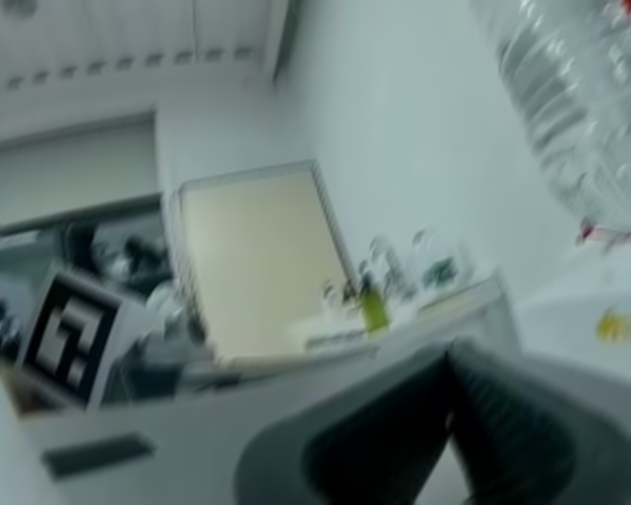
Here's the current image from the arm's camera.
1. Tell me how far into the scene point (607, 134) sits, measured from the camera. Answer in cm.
19.9 cm or so.
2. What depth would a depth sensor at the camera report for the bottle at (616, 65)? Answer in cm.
Estimated at 17.0 cm.
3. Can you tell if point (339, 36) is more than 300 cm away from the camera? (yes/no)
no
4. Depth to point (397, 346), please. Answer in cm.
It's roughly 74.8 cm from the lens.
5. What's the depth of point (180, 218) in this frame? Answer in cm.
About 229.1 cm.
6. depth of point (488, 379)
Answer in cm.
Looks like 8.1 cm.
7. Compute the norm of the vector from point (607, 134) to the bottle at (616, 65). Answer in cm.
Estimated: 6.3 cm.
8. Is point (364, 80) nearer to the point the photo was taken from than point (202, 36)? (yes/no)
yes
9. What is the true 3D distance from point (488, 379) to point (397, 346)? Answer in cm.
Approximately 70.2 cm.
